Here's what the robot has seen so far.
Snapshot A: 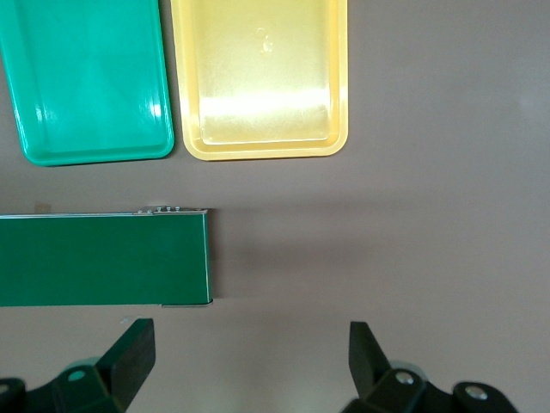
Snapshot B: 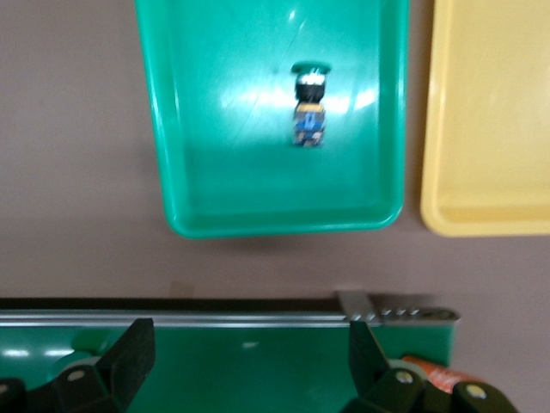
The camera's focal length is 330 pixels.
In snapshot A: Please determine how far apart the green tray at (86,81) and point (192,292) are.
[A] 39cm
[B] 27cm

A

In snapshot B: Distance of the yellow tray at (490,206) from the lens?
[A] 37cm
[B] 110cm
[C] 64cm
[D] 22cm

A

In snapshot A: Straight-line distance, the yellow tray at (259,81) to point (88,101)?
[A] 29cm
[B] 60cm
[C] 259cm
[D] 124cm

A

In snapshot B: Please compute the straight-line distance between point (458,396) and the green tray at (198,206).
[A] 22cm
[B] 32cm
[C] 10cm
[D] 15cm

B

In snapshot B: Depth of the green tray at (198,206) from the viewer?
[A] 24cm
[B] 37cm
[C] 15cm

B

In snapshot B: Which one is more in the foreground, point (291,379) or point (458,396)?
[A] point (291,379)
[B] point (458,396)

B

